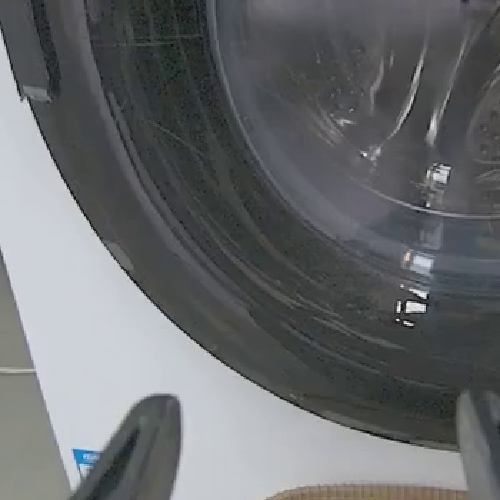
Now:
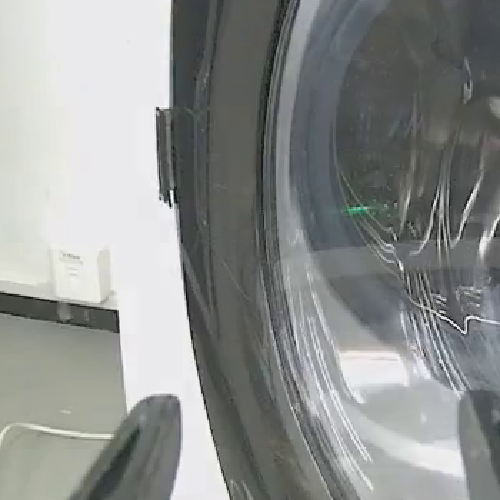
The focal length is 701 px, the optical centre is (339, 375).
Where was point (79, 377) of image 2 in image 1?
[2, 305]
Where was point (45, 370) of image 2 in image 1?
out of view
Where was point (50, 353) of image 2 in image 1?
out of view
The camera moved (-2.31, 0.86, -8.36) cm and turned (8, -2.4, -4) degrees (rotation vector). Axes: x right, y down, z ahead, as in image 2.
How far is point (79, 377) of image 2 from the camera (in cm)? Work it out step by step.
Same point in image 1: (2, 305)
Lens distortion: small
With the camera's turn undone = (2, 305) rotated by (-8, 2.4, 4) degrees = (42, 382)
Disparity in x = 42 - 79 = -37 px
Pixels from centre = 42 - 339 = -297 px
Depth = (focal length × move right - pixels from centre × move ahead) / disparity = (701 × (-2.31) - (-297) × (-8.36)) / (-37) = (-1619.31 - 2482.92) / (-37) = -4102.23 / (-37) = 110.9 cm
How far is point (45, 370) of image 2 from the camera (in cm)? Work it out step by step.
Same point in image 1: out of view, so can't triangulate
Estimated depth ≈ 112.2 cm
